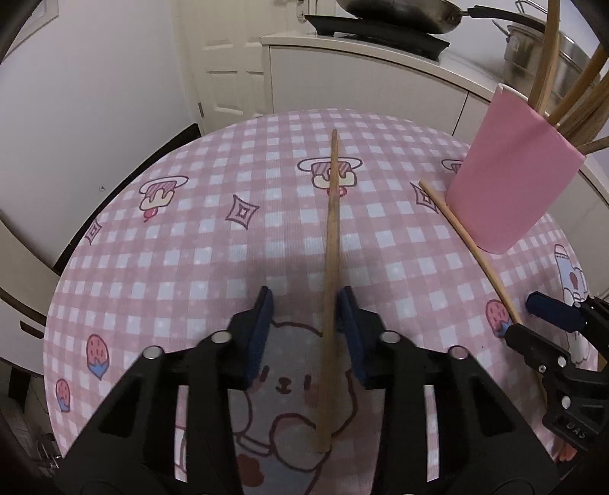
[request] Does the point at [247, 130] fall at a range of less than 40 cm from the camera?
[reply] Yes.
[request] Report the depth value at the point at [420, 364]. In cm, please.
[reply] 6.1 cm.
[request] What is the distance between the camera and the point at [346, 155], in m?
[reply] 0.198 m.
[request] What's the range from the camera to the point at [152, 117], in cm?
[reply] 106.6 cm.
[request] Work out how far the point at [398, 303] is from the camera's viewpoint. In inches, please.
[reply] 4.9 in.
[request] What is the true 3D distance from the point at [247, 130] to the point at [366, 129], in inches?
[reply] 5.0 in.
